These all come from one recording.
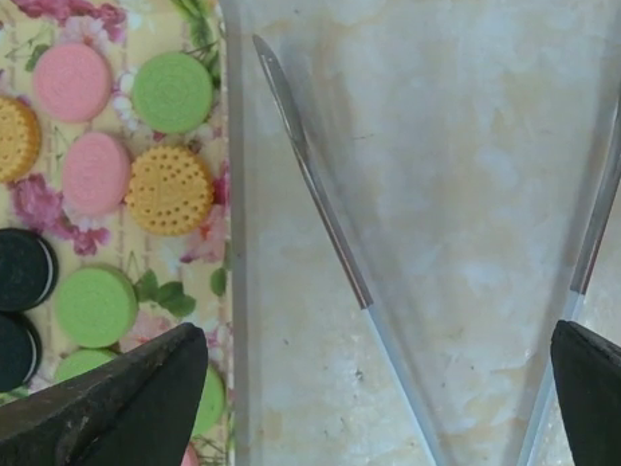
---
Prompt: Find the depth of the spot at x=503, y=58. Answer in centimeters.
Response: 29.8 centimeters, roughly.

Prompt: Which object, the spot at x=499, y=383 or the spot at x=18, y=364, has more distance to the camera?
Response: That's the spot at x=18, y=364.

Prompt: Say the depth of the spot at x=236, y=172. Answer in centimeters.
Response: Estimated at 33.0 centimeters.

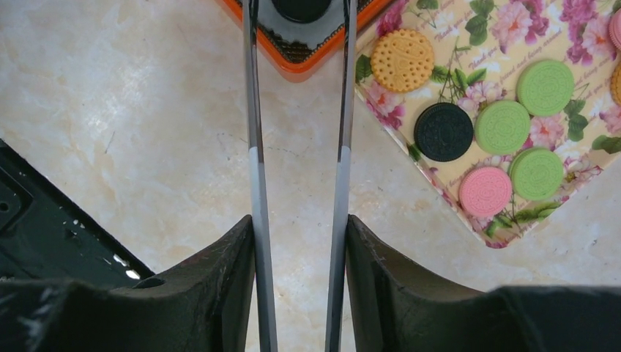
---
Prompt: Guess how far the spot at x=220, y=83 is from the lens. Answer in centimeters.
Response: The spot at x=220, y=83 sits about 25.1 centimeters away.

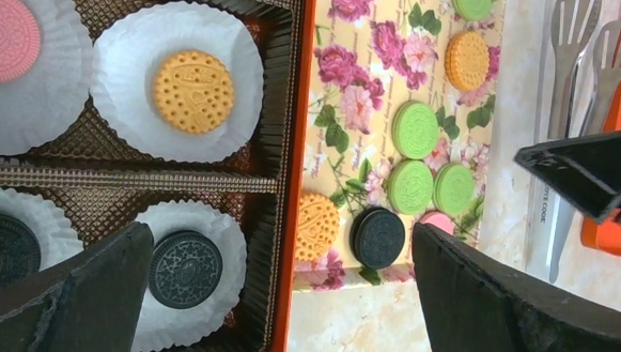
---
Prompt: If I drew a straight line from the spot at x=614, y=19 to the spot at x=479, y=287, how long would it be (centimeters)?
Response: My estimate is 52.6 centimeters.

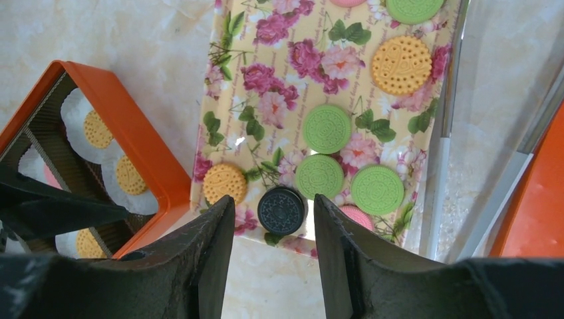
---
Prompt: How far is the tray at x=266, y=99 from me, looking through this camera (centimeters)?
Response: About 28.5 centimeters from the camera.

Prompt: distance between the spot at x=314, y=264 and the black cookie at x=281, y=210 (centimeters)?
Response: The distance is about 6.6 centimeters.

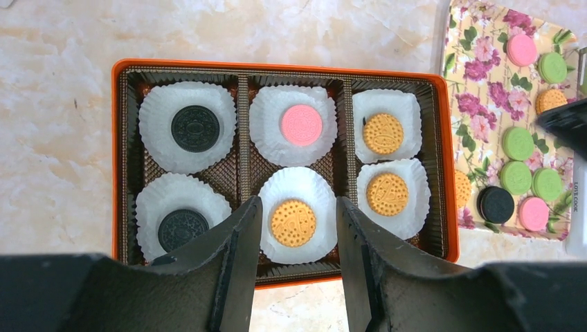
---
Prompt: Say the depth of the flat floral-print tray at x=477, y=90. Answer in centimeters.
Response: 38.8 centimeters from the camera.

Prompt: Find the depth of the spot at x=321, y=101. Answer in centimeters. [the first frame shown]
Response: Roughly 32.1 centimeters.

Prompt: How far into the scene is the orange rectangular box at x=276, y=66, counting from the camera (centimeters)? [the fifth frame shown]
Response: It's about 27.6 centimeters away.

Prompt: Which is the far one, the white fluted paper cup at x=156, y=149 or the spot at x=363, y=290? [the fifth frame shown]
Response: The white fluted paper cup at x=156, y=149 is more distant.

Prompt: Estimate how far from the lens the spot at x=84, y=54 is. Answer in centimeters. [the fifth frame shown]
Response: Roughly 29.1 centimeters from the viewpoint.

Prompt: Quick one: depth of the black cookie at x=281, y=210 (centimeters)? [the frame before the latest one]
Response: Looks like 27.7 centimeters.

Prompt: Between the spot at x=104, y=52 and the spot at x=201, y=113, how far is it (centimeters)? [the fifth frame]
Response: Just about 11.5 centimeters.

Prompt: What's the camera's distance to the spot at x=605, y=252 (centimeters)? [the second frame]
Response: Roughly 29.1 centimeters.

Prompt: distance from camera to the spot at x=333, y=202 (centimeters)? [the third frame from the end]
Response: Somewhere near 32.7 centimeters.

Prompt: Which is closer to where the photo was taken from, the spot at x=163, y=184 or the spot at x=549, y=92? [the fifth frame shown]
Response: It's the spot at x=163, y=184.

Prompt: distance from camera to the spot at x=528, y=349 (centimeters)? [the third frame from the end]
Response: 8.2 centimeters, roughly.

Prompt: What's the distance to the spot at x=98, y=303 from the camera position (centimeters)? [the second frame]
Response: Somewhere near 4.0 centimeters.

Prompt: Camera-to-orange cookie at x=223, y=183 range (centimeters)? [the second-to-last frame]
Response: Approximately 29.4 centimeters.

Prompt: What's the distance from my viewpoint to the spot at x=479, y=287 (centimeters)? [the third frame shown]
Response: 10.1 centimeters.

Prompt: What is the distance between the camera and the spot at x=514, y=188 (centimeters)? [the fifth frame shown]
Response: Somewhere near 38.1 centimeters.

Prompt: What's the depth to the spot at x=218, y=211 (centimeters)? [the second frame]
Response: Roughly 26.8 centimeters.

